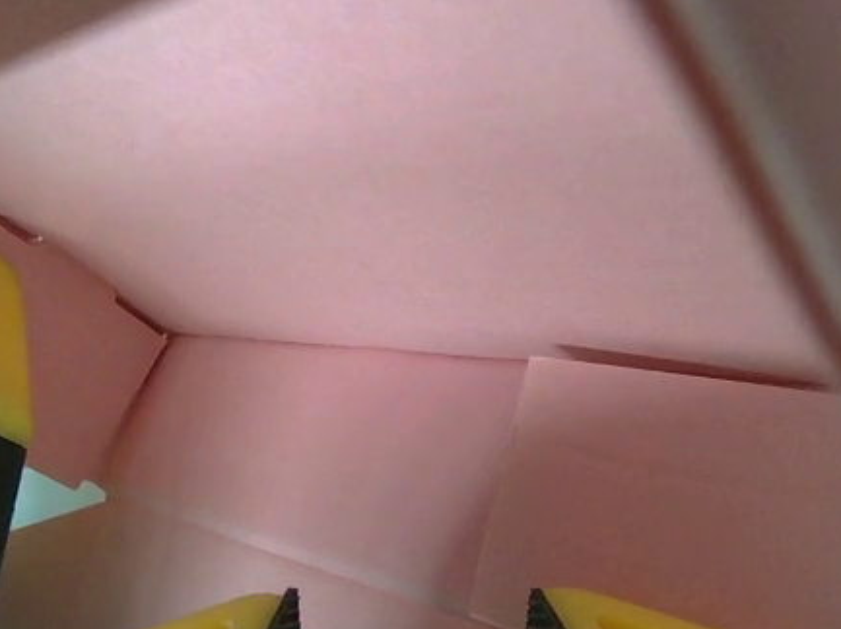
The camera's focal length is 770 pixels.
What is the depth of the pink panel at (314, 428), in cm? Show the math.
Actual size: about 3.9 cm
Edge pixels: (282, 554), (335, 351)
Size in the image = sqrt((335 - 282)^2 + (554 - 351)^2) = 210 px
Distance from the camera = focal length * actual size / size in the image = 770 * 3.9 / 210 = 14.3 cm
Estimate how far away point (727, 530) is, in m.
0.09
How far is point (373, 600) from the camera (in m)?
0.13
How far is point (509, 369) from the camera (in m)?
0.12
